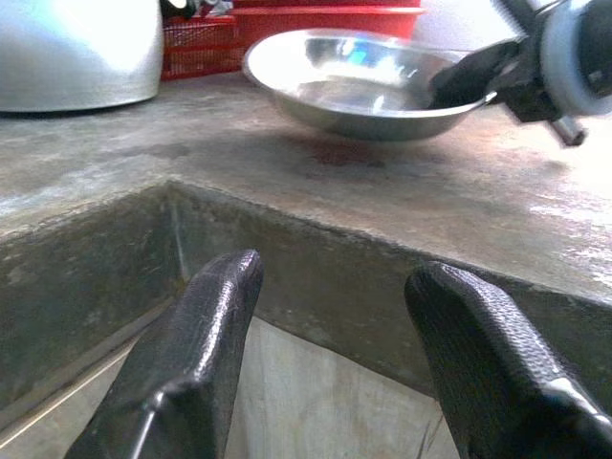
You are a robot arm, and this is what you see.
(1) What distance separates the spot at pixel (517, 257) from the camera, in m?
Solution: 0.150
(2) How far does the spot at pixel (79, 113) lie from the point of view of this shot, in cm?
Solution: 37.9
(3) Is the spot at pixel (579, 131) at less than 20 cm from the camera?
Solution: No.
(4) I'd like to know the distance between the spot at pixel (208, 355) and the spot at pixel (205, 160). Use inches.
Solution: 8.2
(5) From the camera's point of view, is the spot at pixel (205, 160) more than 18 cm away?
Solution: Yes.
